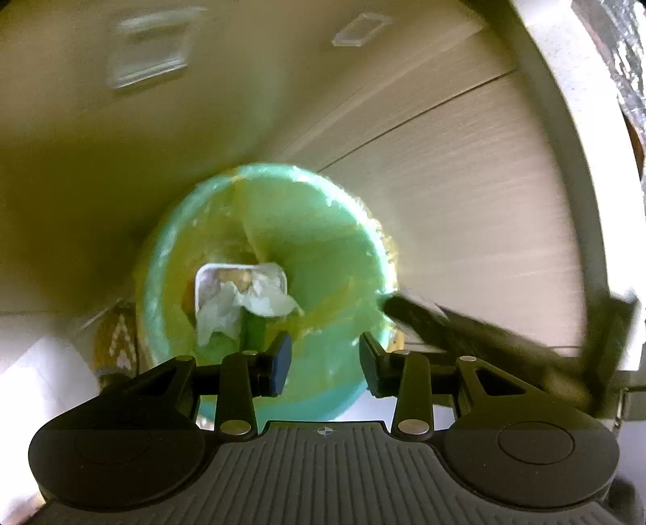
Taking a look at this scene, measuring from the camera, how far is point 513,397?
0.063 metres

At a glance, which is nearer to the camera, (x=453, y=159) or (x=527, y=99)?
(x=527, y=99)

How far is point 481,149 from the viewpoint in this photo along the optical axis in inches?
10.76

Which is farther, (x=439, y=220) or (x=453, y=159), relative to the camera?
(x=439, y=220)

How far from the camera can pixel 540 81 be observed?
0.590ft

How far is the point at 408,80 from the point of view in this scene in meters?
0.260

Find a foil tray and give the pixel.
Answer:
[210,283]

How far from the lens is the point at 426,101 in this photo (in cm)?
27.9

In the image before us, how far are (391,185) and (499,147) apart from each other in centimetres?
16.4

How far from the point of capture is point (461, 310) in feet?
1.420

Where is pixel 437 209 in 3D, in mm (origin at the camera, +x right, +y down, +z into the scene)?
(142, -74, 366)

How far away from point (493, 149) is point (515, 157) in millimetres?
26

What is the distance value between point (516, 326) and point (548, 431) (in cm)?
38.8

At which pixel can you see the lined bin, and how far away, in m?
[323,250], 0.466 m

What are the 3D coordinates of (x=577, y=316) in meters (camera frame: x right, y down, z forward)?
(0.315, 0.062, 0.277)

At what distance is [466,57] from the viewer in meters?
0.211

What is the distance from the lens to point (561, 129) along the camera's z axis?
0.631ft

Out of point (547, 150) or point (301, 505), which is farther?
point (547, 150)

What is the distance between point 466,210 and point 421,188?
0.065 meters
